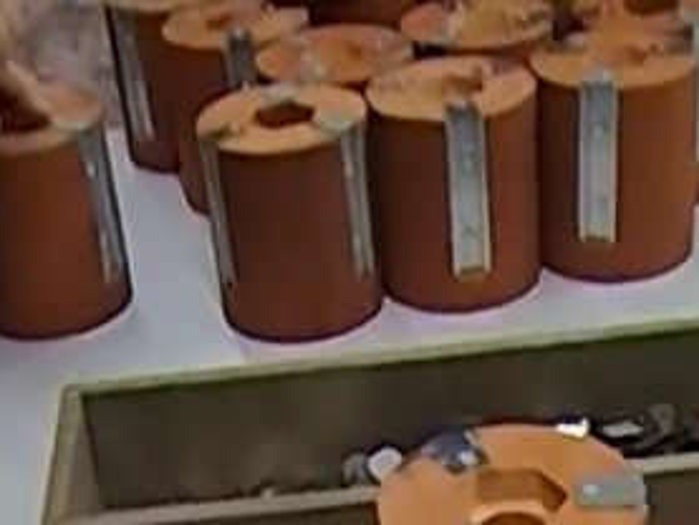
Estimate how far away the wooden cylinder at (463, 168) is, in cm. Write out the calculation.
Endpoints: (449, 56), (457, 313)
Real span ≈ 12.0 cm
Span in the image = √((457 - 449)² + (313 - 56)²) = 257 px
Focal length ≈ 1620 px
Depth = focal length · real span / span in the image = 1620 · 12.0 / 257 = 75.6 cm
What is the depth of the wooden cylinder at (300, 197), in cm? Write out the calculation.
Endpoints: (278, 83), (300, 342)
Real span ≈ 12.1 cm
Span in the image = √((300 - 278)² + (342 - 83)²) = 260 px
Depth = focal length · real span / span in the image = 1620 · 12.1 / 260 = 75.4 cm
